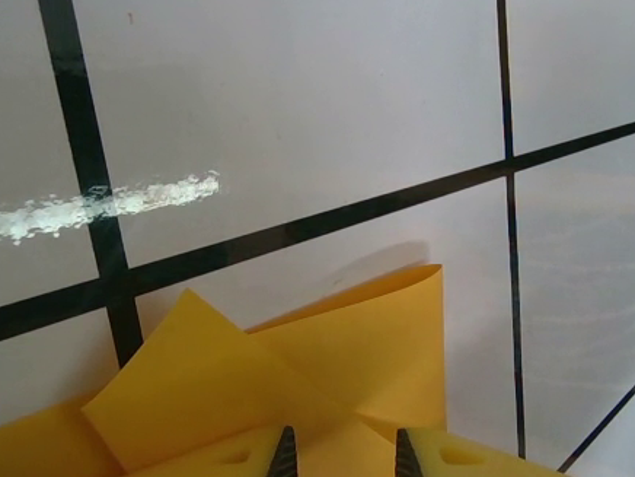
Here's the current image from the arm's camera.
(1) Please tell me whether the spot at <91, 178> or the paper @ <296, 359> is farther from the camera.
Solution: the paper @ <296, 359>
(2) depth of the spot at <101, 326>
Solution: about 7.6cm
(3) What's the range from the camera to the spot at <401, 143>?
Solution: about 11.2cm
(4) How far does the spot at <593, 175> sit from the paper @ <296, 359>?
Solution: about 12.2cm
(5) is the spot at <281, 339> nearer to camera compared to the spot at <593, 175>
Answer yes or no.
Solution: yes
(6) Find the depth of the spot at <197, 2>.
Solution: about 8.1cm
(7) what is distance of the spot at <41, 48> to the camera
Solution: about 6.8cm
